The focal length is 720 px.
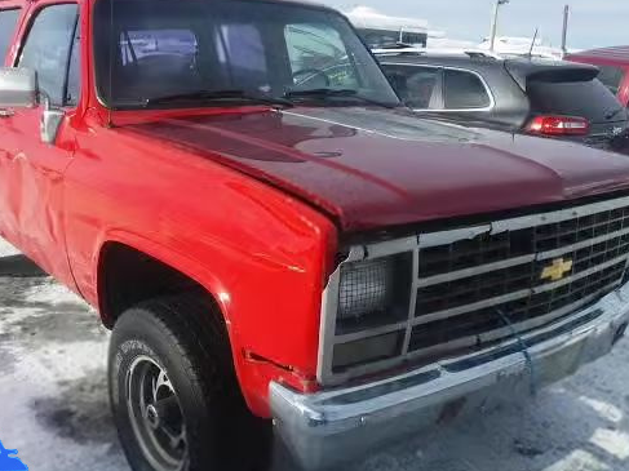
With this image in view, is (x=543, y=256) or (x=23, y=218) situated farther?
(x=23, y=218)

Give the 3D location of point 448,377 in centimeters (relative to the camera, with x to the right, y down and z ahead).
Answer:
(42, 44, 228)

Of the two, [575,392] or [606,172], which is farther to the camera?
[575,392]

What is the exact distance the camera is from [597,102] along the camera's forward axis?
6.70m

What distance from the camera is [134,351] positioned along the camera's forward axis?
2.71 m

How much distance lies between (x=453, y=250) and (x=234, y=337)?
735mm

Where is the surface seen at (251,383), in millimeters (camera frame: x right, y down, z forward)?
(-196, 460, 2237)

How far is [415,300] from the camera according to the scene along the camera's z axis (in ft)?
7.24

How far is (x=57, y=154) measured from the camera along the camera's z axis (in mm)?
3150

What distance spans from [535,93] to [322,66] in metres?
3.20

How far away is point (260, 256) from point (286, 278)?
11 centimetres

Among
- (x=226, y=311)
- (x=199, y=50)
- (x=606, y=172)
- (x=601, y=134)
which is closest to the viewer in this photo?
(x=226, y=311)

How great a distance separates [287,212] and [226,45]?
164 cm

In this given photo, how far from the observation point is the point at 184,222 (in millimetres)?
2360

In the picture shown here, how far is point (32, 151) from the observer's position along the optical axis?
3368 mm

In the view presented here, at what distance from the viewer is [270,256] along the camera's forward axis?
6.81 ft

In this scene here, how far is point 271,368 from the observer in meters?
2.15

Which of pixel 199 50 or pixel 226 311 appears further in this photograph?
pixel 199 50

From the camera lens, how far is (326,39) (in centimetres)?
399

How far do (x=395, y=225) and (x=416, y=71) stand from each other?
523cm

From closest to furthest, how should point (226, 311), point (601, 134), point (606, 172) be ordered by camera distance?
point (226, 311), point (606, 172), point (601, 134)

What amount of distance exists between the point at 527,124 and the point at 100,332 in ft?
13.1

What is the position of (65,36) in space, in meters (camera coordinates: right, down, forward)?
(-1.17, -0.93, 3.34)
